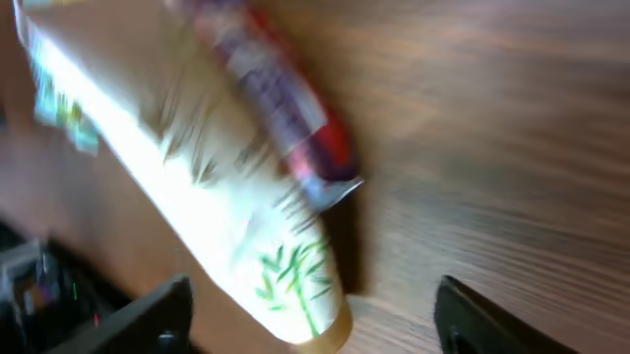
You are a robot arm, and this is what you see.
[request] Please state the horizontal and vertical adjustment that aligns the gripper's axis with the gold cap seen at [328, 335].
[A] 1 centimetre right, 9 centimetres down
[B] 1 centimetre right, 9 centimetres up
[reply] [A] 1 centimetre right, 9 centimetres down
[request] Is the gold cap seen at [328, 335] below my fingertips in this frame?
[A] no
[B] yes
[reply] [B] yes
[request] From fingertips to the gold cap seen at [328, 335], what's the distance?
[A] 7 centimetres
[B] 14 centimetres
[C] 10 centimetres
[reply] [C] 10 centimetres
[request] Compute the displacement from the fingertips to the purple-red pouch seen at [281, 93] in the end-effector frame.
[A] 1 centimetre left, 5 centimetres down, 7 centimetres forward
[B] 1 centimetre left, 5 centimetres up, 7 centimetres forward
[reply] [B] 1 centimetre left, 5 centimetres up, 7 centimetres forward
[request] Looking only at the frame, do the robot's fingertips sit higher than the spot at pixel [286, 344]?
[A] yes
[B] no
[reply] [A] yes
